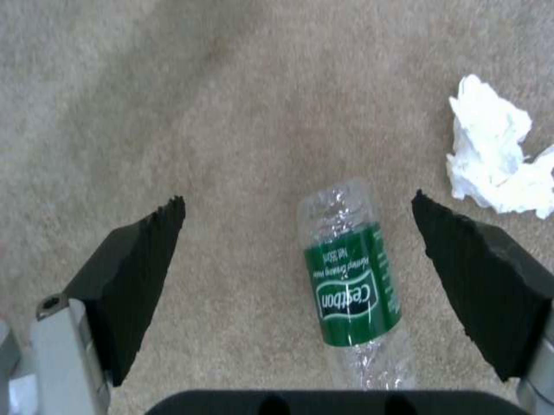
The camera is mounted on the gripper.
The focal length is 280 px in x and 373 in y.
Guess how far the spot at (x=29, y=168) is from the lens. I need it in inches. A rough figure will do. 12
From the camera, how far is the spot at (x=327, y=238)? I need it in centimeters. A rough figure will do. 20
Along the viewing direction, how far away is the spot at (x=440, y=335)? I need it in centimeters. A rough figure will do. 24
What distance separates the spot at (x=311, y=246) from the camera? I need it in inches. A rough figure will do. 8
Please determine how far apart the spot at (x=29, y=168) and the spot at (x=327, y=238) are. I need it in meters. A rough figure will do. 0.33
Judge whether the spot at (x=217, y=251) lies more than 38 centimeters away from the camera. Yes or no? No
